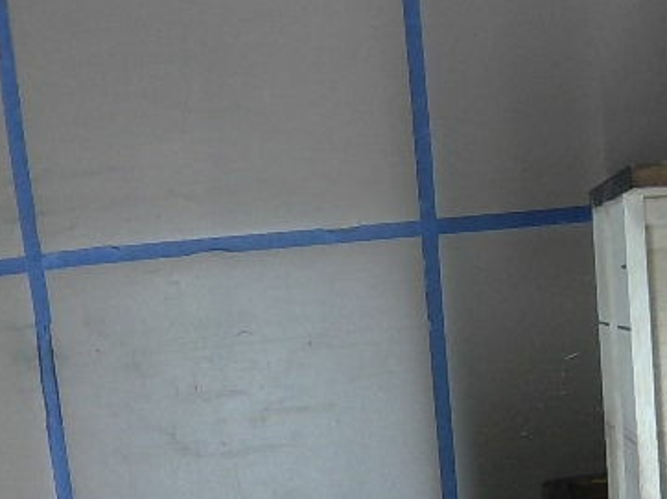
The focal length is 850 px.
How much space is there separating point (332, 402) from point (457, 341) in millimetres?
85

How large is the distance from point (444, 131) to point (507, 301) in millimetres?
109

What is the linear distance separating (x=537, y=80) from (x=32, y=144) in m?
0.30

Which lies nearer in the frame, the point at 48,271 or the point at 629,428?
the point at 629,428

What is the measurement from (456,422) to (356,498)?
0.254 ft

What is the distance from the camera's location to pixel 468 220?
1.692ft

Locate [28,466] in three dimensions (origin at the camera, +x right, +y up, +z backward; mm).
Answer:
(-187, -134, -533)

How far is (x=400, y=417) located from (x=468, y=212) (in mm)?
132

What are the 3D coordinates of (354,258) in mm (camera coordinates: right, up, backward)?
(13, -6, -521)

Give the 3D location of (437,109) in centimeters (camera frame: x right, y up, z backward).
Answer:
(6.3, 8.4, -51.8)

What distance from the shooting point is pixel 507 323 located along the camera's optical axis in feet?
1.69

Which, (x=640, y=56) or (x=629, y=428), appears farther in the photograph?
(x=640, y=56)

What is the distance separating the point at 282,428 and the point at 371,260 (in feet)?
0.38

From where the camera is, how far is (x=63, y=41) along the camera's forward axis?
536 mm

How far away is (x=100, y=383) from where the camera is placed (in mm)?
531

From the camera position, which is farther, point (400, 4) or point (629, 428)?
point (400, 4)

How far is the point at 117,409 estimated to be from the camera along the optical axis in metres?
0.53

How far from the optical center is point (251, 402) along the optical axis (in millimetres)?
524

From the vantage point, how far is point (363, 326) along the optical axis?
52.0 centimetres

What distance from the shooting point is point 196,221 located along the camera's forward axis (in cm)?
52.8

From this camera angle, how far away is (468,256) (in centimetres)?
51.6
